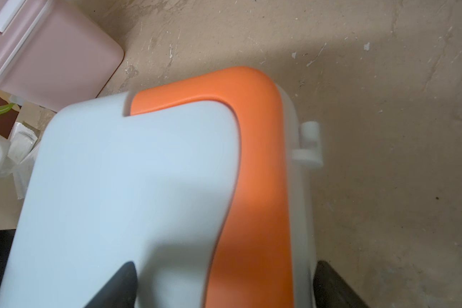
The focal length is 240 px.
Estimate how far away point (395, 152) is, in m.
0.203
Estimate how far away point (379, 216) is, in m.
0.195
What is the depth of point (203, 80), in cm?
12.2
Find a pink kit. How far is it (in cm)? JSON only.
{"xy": [36, 50], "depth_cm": 33.4}
